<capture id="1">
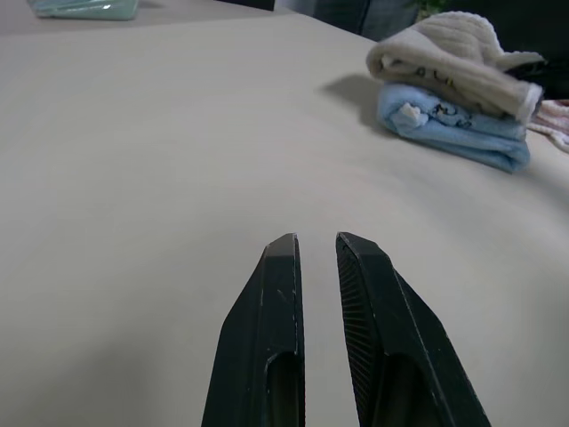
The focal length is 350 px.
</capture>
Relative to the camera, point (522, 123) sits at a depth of 32 cm.
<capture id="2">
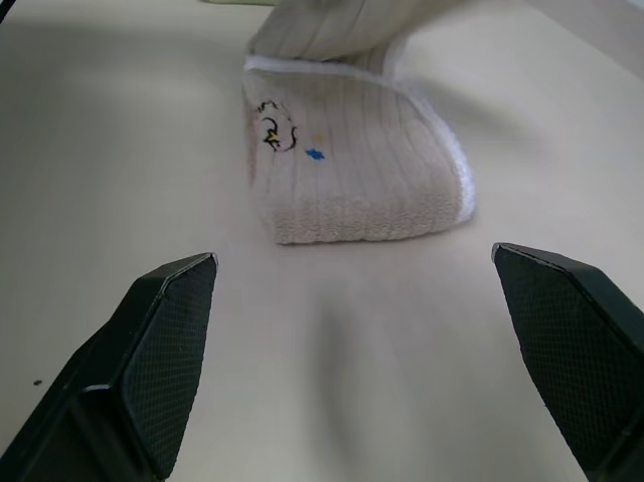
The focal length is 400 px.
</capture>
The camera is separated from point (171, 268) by 8 cm.
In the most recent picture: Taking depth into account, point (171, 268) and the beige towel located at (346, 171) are 16 cm apart.
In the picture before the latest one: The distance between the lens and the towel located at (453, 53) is 33 cm.
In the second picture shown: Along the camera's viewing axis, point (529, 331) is 9 cm out.
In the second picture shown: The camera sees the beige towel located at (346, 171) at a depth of 23 cm.
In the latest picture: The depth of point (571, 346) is 7 cm.
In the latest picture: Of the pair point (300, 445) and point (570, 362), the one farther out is point (300, 445).
